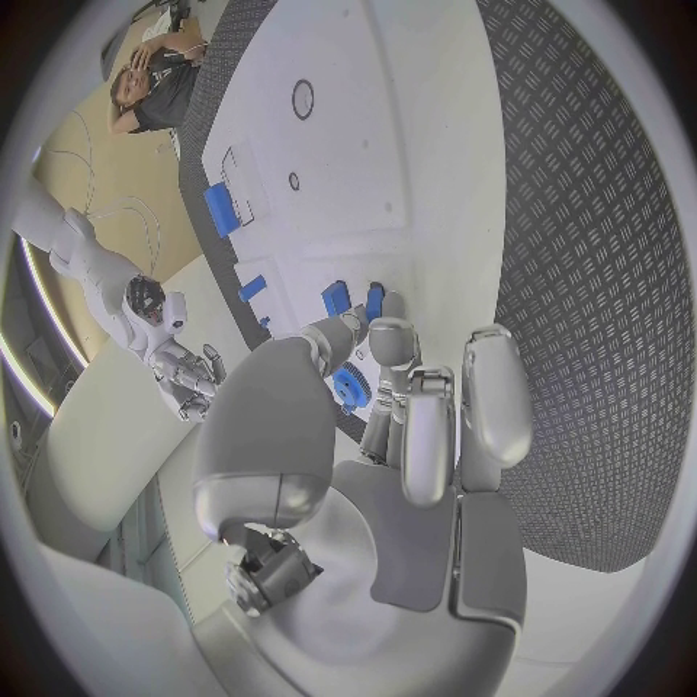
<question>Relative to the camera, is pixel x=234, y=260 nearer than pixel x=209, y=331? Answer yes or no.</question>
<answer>Yes.</answer>
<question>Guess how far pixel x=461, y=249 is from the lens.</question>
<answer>8.7 cm.</answer>
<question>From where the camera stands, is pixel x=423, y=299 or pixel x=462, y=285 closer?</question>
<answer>Pixel x=462, y=285.</answer>
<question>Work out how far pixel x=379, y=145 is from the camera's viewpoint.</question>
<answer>7.8 cm.</answer>
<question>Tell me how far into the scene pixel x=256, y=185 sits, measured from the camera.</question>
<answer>15.5 cm.</answer>
